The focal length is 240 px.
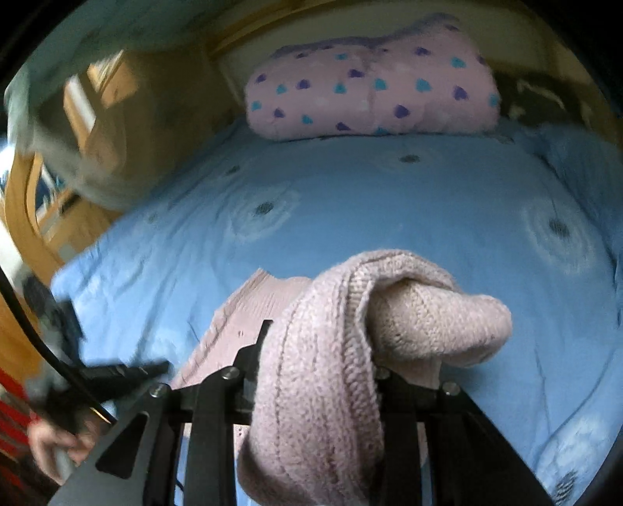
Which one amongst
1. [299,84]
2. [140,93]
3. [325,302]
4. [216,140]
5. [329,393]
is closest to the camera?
[329,393]

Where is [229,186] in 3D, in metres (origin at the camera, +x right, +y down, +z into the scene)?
(-0.221, -0.244, 0.675)

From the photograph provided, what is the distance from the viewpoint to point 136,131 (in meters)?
0.769

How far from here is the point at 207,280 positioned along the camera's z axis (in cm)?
39.1

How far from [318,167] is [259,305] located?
1.399 ft

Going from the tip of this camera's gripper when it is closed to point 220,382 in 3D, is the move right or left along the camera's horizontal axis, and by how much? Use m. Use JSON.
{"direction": "left", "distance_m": 0.031}

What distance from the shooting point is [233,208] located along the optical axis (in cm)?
55.1

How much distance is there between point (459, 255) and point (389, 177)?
0.822 ft

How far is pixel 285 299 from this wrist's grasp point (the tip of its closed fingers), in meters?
0.170

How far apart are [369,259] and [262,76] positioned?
0.893 m

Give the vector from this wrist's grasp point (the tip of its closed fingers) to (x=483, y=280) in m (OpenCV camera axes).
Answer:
(0.223, -0.020, 0.104)

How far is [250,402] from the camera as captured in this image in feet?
0.234

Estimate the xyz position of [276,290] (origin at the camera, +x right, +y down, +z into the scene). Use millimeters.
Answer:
(-34, 31, 312)

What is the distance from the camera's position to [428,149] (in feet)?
1.647

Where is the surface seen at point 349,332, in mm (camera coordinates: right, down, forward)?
(16, 22, 77)

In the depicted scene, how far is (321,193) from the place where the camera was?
478mm

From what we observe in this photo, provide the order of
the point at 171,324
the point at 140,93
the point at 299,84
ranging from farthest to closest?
the point at 140,93
the point at 299,84
the point at 171,324

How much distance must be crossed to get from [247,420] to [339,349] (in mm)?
40

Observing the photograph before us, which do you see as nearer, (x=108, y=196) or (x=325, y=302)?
(x=325, y=302)

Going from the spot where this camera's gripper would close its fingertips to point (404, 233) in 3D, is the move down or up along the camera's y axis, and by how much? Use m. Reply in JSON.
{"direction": "up", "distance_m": 0.085}

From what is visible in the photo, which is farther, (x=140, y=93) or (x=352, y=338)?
(x=140, y=93)

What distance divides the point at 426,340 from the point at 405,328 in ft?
0.040

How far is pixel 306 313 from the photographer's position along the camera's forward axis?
8.6 cm

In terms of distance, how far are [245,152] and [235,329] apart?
864 millimetres

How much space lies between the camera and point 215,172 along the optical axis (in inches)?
33.22

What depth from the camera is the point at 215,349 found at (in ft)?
0.907

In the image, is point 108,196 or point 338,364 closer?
point 338,364
